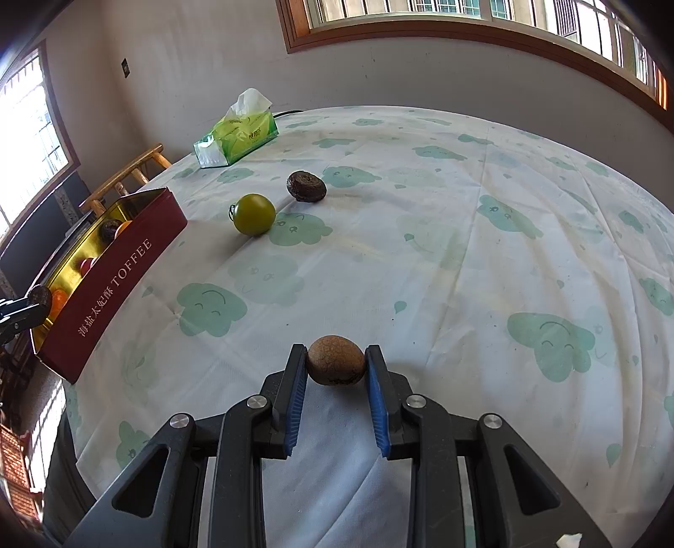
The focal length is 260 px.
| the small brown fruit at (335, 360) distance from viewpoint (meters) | 0.107 |
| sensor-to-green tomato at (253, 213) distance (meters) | 0.197 |
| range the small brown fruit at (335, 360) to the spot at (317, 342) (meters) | 0.013 |
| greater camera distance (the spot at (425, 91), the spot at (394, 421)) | spot at (425, 91) |
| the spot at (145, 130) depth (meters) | 1.605 |
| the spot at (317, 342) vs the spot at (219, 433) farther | spot at (317, 342) |
